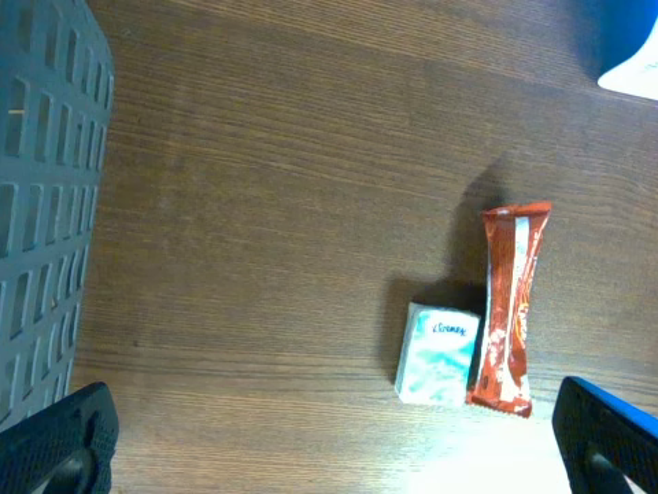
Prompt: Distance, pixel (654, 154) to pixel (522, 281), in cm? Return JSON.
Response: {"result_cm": 18.2}

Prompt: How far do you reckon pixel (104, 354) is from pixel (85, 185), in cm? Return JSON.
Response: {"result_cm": 13.5}

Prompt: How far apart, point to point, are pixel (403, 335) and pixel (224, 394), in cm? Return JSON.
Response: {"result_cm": 15.1}

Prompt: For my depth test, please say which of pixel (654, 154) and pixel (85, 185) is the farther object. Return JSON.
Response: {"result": "pixel (654, 154)"}

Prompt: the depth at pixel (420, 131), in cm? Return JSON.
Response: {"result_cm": 35.3}

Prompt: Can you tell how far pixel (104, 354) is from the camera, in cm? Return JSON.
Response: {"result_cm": 33.5}

